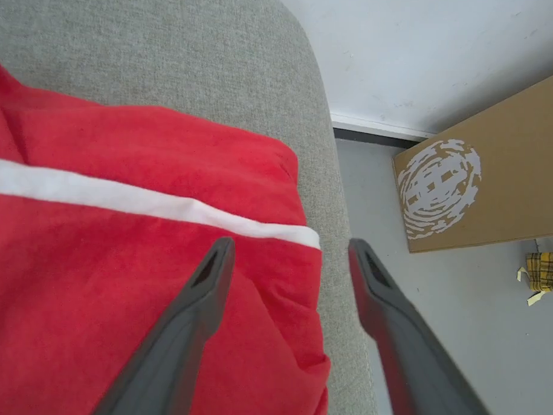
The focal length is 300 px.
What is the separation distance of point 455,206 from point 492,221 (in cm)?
7.3

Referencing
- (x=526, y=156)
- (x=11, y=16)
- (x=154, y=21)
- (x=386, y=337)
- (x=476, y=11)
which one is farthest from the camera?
(x=526, y=156)

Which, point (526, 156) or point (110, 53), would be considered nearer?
point (110, 53)

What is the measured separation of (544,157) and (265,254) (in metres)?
0.541

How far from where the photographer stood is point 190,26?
0.189m

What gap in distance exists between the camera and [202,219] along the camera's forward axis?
0.499 ft

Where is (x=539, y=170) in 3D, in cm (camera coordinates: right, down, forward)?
(43.3, -6.1, 45.7)

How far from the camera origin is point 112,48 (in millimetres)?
160

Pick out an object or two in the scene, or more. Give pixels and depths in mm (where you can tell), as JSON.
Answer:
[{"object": "cardboard panel", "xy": [540, 142], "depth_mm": 455}, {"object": "shorts", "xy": [88, 264]}, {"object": "floor", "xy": [510, 330], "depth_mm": 761}]

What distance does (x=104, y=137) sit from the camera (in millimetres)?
137

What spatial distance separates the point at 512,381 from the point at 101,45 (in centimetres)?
105.8

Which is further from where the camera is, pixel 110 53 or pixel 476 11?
pixel 476 11

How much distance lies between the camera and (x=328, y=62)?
442 mm

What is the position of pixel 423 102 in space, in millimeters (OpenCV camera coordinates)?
(290, -206, 566)

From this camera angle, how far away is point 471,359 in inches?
26.90

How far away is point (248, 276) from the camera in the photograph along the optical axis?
0.506 ft

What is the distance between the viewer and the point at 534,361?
77.6 centimetres

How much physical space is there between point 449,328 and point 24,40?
0.836 m
